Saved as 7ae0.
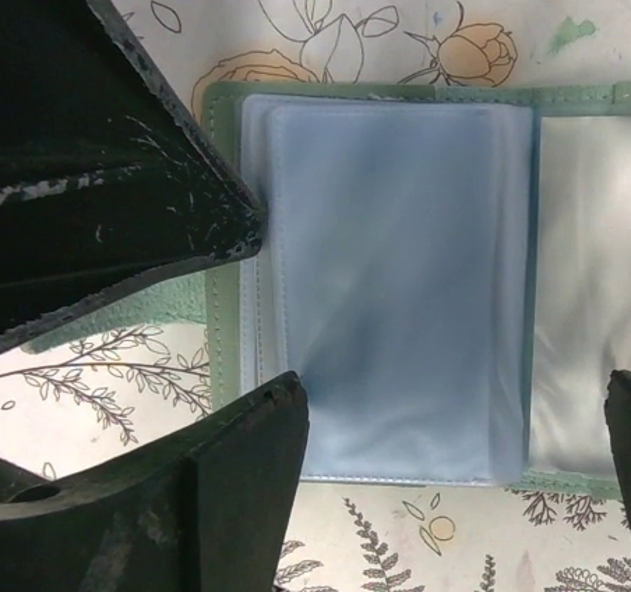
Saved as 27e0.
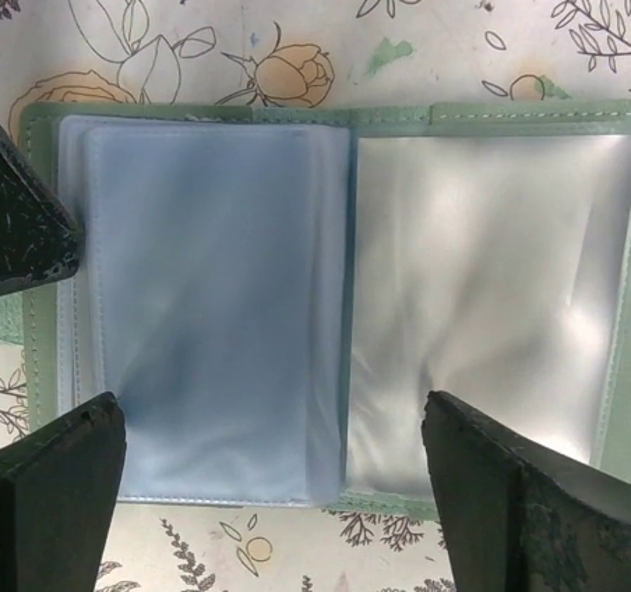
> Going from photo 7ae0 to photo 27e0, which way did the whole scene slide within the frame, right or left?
left
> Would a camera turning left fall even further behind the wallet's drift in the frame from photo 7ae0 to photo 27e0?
no
